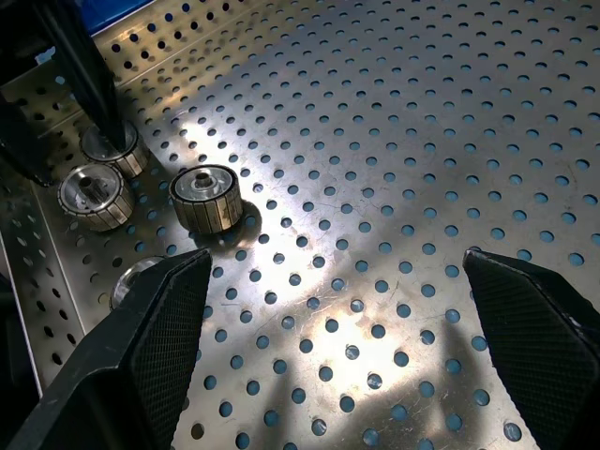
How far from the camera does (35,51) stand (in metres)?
0.20

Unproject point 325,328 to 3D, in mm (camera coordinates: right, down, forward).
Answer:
(14, 47, 169)

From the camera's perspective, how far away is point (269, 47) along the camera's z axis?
269 millimetres

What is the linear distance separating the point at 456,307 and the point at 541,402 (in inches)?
3.74

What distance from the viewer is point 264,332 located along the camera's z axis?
0.17 metres

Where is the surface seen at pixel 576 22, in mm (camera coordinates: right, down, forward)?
(172, -125, 224)

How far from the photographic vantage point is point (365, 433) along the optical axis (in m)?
0.15

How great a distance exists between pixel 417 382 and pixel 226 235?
11.6 cm

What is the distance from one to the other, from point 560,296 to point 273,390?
0.403 ft

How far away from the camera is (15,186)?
0.735 feet

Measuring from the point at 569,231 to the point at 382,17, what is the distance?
7.39 inches

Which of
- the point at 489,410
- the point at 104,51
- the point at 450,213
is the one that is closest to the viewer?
the point at 489,410

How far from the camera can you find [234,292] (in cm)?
18.4

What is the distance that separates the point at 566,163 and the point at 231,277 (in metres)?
0.18

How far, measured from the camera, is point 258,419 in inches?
6.12

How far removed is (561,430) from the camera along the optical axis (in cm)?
6.5

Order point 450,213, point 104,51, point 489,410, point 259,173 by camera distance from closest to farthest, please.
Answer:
point 489,410, point 450,213, point 259,173, point 104,51

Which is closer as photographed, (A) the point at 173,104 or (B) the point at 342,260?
(B) the point at 342,260

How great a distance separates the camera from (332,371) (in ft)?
0.53

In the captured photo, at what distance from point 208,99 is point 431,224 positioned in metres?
0.17

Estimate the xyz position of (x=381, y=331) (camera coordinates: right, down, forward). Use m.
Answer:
(0.038, 0.047, 0.164)

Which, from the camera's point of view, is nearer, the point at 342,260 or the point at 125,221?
the point at 342,260

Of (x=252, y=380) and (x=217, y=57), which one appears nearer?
(x=252, y=380)
